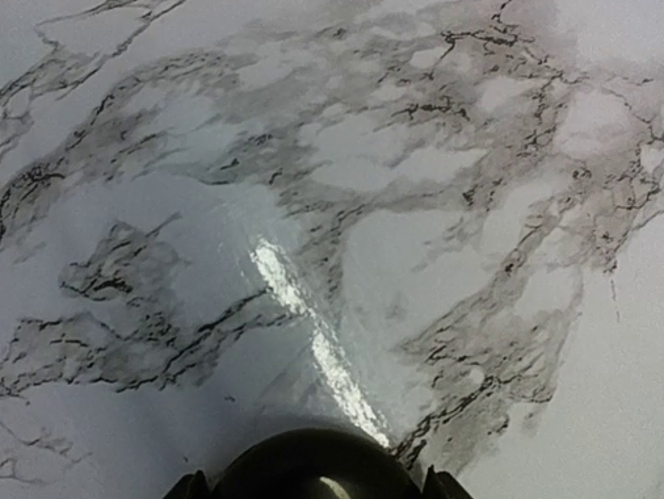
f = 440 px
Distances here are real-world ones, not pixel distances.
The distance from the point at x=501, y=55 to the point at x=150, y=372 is 0.14 m.
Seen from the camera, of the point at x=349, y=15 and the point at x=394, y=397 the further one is the point at x=349, y=15.
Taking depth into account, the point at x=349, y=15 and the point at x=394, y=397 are 0.11 m apart.
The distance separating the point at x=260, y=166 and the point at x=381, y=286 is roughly 0.04 m.
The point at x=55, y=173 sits 0.11 m from the camera.
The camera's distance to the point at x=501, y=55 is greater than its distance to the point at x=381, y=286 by 0.02 m.
